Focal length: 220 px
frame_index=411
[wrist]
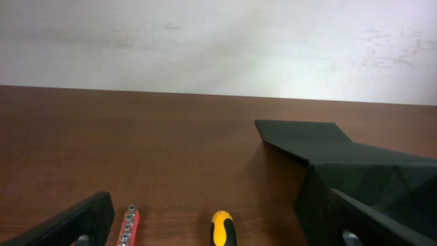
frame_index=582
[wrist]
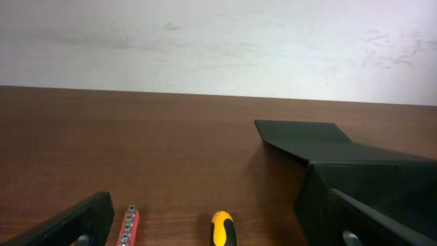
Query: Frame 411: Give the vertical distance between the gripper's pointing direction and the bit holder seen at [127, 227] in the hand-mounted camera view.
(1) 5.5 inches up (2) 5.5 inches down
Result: 2
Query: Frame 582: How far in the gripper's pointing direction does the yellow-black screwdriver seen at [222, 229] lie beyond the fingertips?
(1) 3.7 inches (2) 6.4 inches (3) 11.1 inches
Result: 1
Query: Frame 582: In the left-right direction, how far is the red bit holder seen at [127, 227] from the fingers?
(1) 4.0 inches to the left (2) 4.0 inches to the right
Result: 1
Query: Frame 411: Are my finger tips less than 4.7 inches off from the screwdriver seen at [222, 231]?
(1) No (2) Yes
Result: 1
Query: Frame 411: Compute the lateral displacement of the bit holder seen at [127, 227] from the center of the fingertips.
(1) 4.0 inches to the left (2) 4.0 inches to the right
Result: 1
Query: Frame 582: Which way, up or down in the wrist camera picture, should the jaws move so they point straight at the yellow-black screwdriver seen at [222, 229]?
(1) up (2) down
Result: 2
